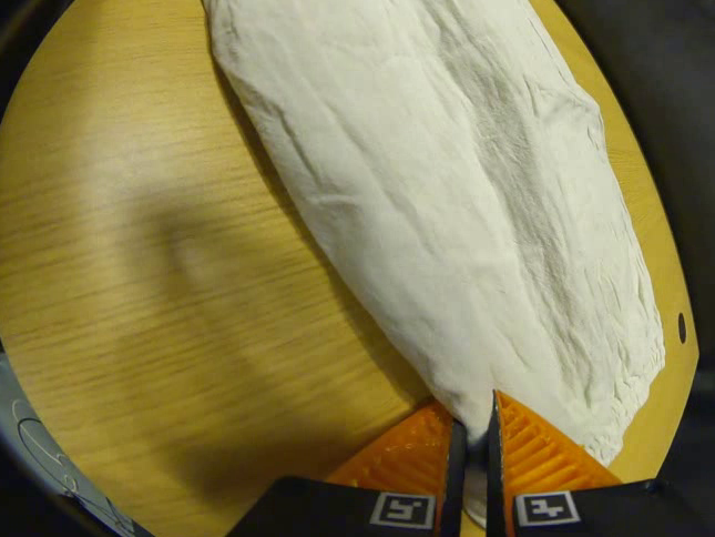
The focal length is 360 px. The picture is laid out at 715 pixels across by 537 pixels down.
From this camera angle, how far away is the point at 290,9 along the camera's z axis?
11.6cm

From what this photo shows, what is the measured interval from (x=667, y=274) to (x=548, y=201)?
1.392ft

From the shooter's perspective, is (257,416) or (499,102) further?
(499,102)

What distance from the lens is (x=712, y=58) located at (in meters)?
0.271

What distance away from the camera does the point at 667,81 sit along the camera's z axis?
36.8cm

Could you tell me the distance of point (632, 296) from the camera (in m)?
0.239

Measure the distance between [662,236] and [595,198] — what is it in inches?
12.39

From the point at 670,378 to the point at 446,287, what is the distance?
0.434 metres

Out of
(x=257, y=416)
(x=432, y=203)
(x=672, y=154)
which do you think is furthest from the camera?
(x=672, y=154)

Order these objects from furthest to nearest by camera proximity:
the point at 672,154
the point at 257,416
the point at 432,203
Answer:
the point at 672,154 → the point at 432,203 → the point at 257,416

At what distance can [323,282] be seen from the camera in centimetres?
12.1

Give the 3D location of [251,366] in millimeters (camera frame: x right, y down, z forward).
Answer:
(-35, 34, 104)

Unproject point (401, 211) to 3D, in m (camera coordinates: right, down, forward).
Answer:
(0.016, -0.024, 0.130)

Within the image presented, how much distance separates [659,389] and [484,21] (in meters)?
0.455

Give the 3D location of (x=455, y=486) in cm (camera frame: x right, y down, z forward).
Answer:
(2.0, 6.7, 7.6)

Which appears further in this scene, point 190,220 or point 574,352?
point 574,352

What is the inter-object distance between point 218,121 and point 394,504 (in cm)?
13.8

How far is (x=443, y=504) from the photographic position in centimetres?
6.7

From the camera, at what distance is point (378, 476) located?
0.280ft

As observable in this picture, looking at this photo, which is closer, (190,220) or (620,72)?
(190,220)

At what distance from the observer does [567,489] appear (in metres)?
0.063

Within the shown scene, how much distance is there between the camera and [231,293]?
10.6 centimetres

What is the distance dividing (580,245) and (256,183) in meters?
0.165
